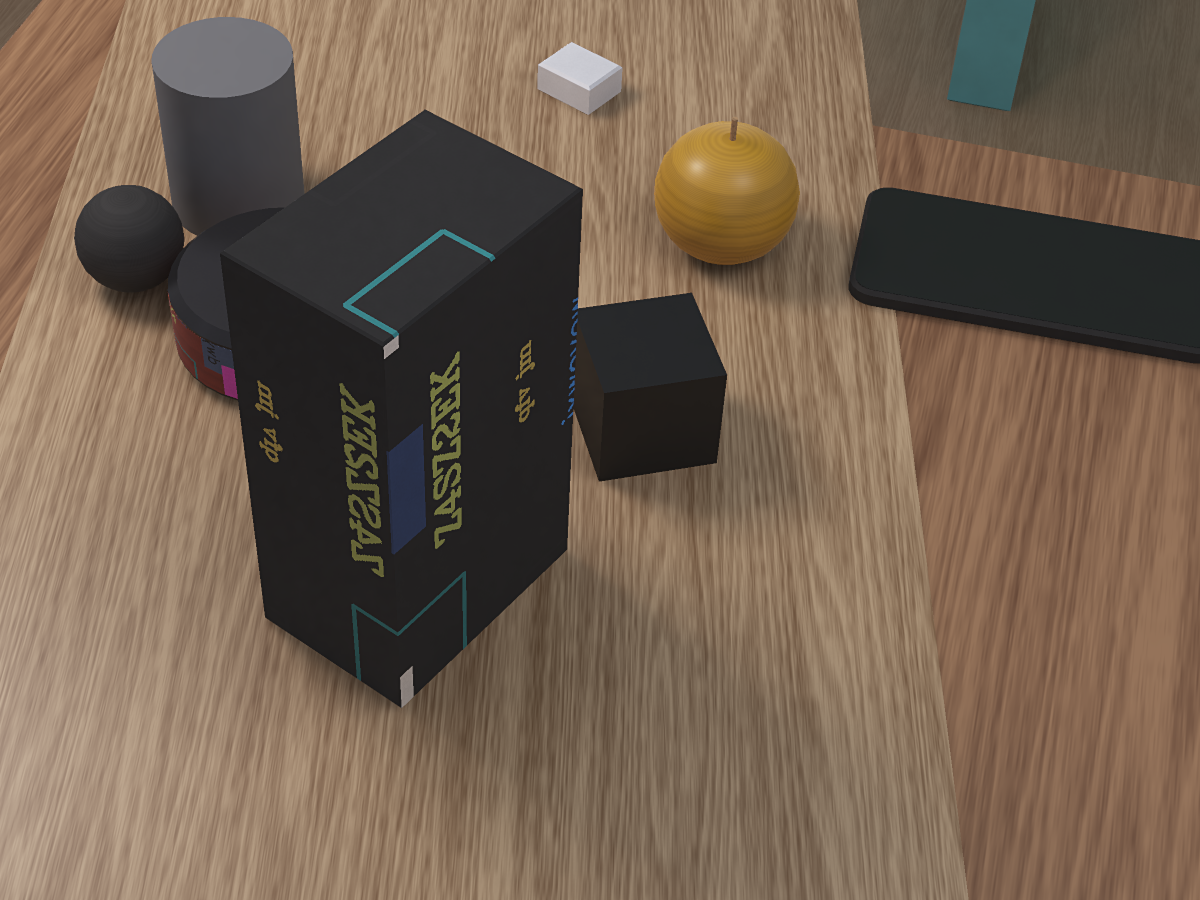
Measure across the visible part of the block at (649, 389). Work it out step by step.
True size: about 6.4 cm
Opposite edges: (637, 300), (661, 471)
Apparent size = sqrt((661 - 637)^2 + (471 - 300)^2) = 173 px
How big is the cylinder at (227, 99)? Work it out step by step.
True size: about 8.0 cm
Opposite edges: (216, 17), (244, 212)
Apparent size = sqrt((244 - 216)^2 + (212 - 17)^2) = 197 px
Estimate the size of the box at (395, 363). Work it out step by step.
True size: about 19.0 cm
Opposite edges: (381, 694), (406, 122)
Apparent size = sqrt((406 - 381)^2 + (694 - 122)^2) = 573 px
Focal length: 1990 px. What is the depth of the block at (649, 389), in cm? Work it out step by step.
Depth = focal length * true size / apparent size = 1990 * 6.4 / 173 = 73.6 cm
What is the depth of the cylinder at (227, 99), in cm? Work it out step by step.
Depth = focal length * true size / apparent size = 1990 * 8.0 / 197 = 80.8 cm
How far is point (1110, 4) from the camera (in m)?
2.332
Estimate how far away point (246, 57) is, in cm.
79.7
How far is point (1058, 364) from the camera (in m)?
0.800
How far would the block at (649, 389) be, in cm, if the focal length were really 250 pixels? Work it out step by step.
Depth = focal length * true size / apparent size = 250 * 6.4 / 173 = 9.2 cm
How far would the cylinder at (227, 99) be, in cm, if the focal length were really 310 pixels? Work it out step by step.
Depth = focal length * true size / apparent size = 310 * 8.0 / 197 = 12.6 cm
